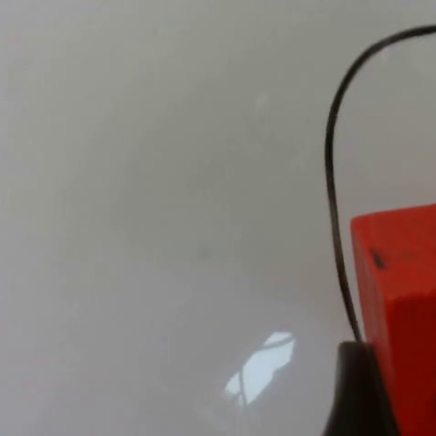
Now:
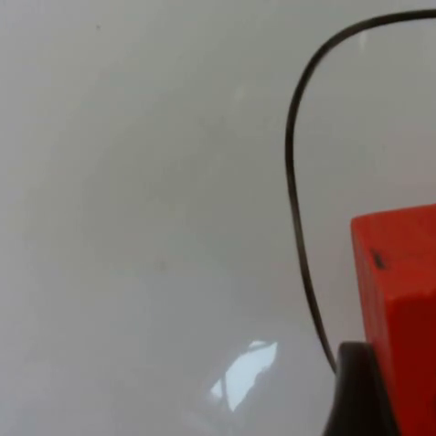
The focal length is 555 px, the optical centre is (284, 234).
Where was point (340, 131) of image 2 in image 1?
[374, 130]
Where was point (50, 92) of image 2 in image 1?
[104, 89]
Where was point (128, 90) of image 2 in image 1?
[176, 88]
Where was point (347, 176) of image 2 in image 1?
[380, 173]
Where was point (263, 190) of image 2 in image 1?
[299, 185]
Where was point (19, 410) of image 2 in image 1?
[64, 387]
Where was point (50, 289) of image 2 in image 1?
[97, 273]
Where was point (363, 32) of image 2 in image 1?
[398, 36]
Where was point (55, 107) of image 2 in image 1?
[108, 103]
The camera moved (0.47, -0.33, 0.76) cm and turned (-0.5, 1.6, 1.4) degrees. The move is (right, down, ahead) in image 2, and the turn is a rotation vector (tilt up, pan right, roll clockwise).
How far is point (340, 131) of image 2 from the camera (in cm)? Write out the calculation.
Match in image 1: (374, 130)
Lens distortion: small
Without the rotation = (374, 130) rotated by (0.5, -1.6, -1.4) degrees = (356, 123)
Shift in x = 356 - 340 = 16 px
Pixels from centre = 356 - 284 = 72 px
Depth = (focal length × move right - pixels from centre × move ahead) / shift = (555 × 0.47 - 72 × 0.76) / 16 = (260.85 - 54.72) / 16 = 206.13 / 16 = 12.9 cm
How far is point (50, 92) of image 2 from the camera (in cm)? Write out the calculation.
Match in image 1: (104, 89)
Lens distortion: small
Without the rotation = (104, 89) rotated by (0.5, -1.6, -1.4) degrees = (83, 87)
Shift in x = 83 - 50 = 33 px
Pixels from centre = 83 - 284 = -201 px
Depth = (focal length × move right - pixels from centre × move ahead) / shift = (555 × 0.47 - (-201) × 0.76) / 33 = (260.85 - (-152.76)) / 33 = 413.61 / 33 = 12.5 cm
